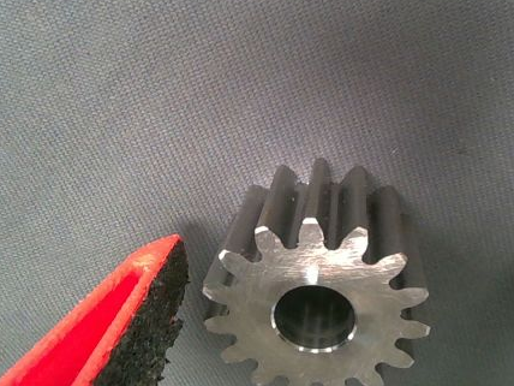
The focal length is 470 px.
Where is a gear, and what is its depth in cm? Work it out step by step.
Position in the image: (327, 324)
Endpoints: (213, 309), (415, 253)
Size in pixels = sqrt((415 - 213)^2 + (309 - 253)^2) = 210 px
True size: about 3.9 cm
Distance from the camera = focal length * true size / size in pixels = 470 * 3.9 / 210 = 8.7 cm
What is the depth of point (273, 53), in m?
0.088
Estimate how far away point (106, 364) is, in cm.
6.2
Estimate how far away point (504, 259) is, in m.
0.102
